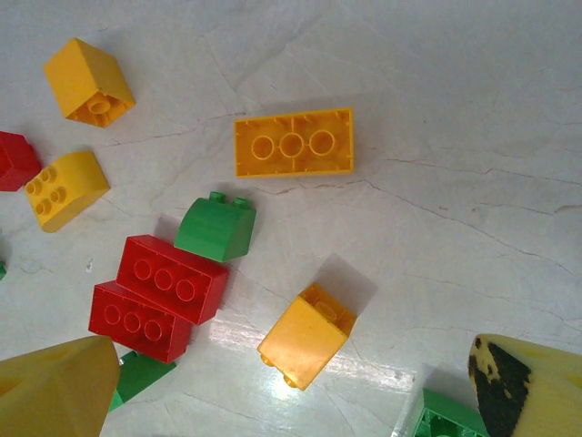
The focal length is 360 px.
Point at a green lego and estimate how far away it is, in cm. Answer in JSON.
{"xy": [215, 231], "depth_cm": 19.2}
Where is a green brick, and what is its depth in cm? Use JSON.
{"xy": [446, 418], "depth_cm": 16.4}
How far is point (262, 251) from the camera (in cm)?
21.5
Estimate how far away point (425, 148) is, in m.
0.18
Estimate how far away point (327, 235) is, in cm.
20.2
